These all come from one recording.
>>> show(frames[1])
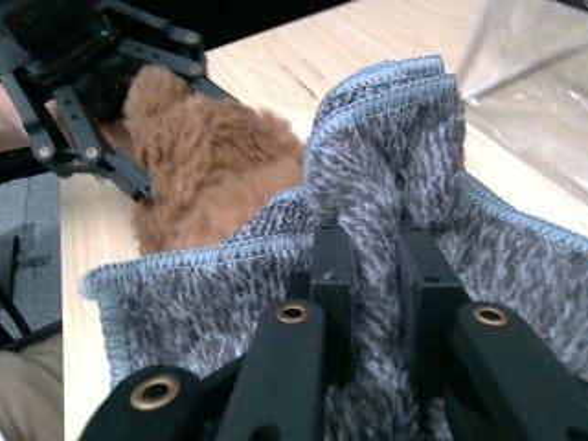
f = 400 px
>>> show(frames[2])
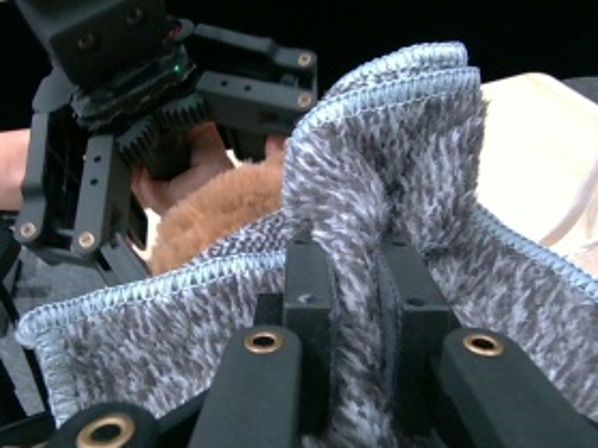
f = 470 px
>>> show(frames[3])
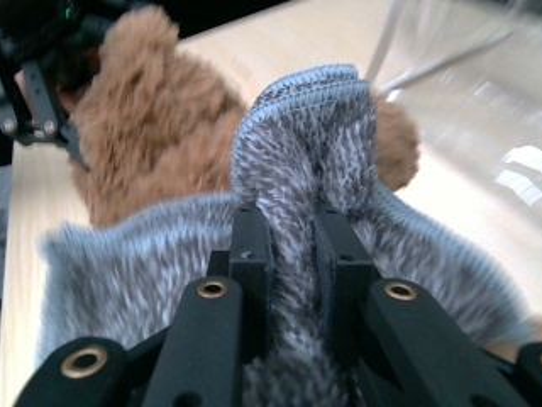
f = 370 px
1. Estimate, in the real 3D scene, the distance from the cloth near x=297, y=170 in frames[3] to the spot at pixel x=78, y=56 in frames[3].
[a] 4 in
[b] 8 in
b
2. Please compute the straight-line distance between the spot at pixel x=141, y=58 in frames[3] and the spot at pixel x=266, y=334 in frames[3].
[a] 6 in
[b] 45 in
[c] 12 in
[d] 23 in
a
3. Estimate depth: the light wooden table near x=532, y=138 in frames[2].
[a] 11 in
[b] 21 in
b
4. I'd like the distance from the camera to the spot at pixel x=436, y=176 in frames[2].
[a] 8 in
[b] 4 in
b
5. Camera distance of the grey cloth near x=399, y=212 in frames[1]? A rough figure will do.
4 in
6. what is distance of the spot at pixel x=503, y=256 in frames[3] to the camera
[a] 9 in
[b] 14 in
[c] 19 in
a
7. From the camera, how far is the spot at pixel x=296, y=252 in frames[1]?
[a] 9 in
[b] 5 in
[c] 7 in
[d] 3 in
b
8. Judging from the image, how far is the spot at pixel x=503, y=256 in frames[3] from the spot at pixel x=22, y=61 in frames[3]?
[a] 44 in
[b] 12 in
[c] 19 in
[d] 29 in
b
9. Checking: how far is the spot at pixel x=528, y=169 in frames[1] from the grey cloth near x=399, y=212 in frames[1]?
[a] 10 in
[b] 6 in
a
